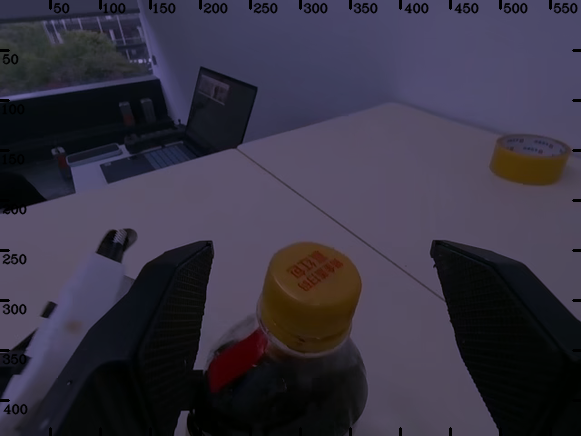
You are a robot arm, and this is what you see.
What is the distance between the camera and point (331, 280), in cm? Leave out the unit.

10.2

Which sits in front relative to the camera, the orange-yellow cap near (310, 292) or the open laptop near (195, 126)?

orange-yellow cap

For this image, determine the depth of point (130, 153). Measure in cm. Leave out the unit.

94.0

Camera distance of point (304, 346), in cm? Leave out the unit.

10.4

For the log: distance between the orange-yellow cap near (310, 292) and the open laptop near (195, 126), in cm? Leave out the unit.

93.8

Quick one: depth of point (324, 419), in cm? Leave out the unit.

11.6

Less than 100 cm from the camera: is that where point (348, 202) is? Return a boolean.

True

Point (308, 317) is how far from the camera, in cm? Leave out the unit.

9.6

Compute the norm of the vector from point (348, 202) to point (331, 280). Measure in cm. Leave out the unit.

36.5

